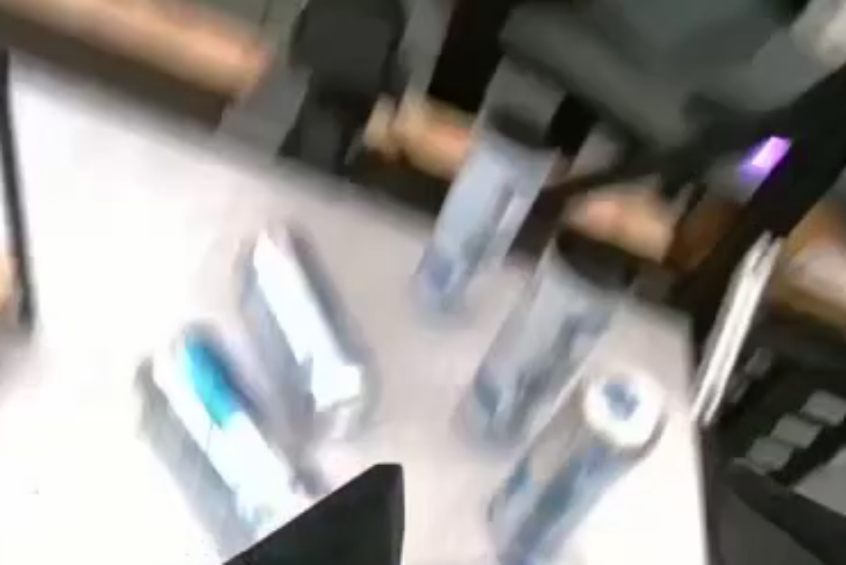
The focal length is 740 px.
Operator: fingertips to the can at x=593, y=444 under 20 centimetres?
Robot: No
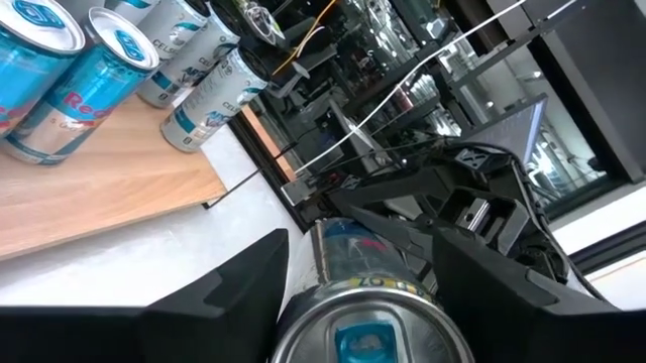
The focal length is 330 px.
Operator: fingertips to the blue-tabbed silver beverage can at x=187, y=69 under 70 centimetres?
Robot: Yes
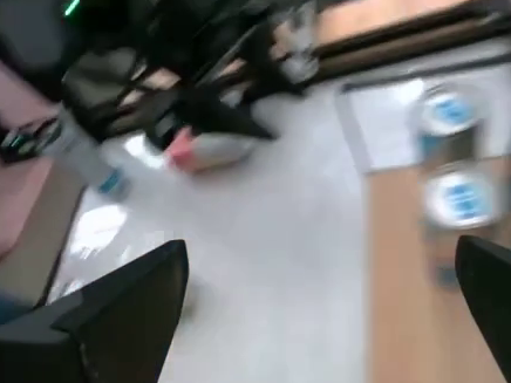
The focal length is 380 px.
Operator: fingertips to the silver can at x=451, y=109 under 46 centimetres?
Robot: Yes
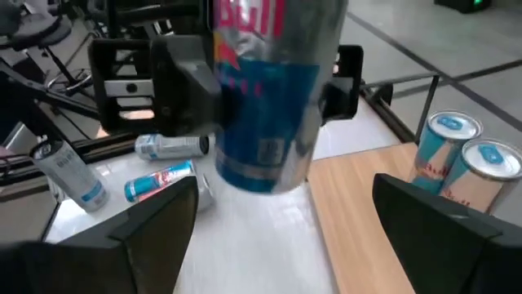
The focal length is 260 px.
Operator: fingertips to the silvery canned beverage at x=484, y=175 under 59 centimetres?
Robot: Yes
